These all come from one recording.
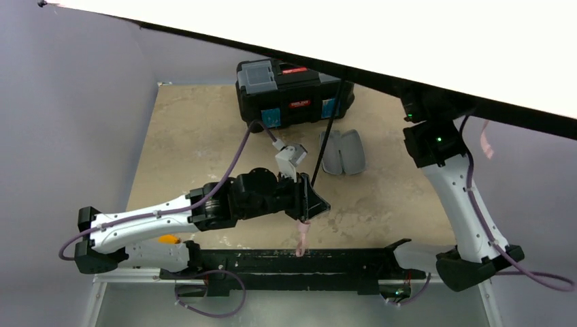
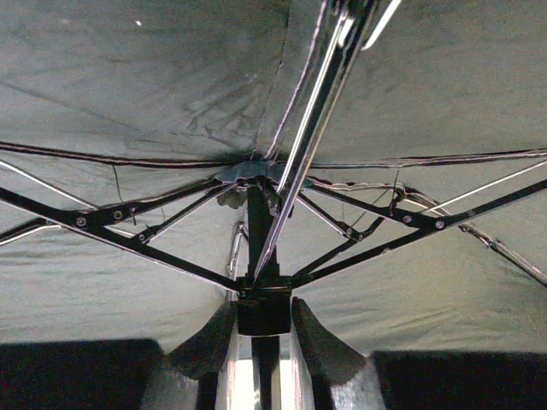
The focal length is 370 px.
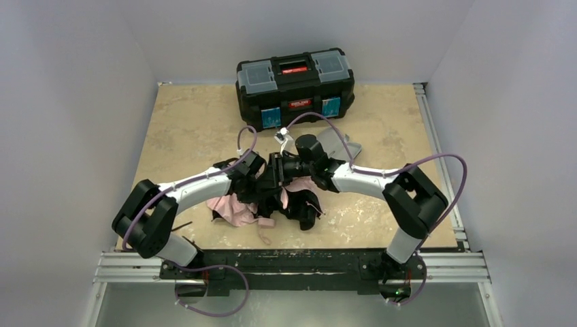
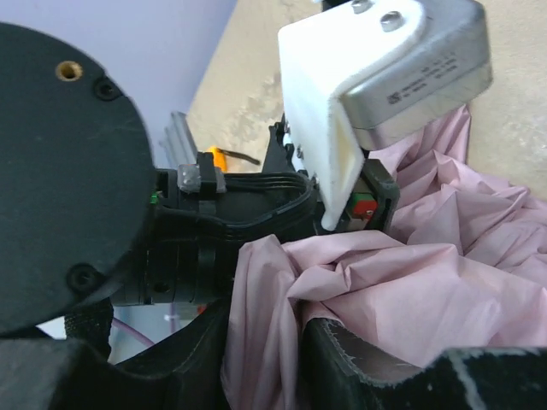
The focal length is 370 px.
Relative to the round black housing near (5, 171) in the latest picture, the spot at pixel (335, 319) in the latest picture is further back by two inches.
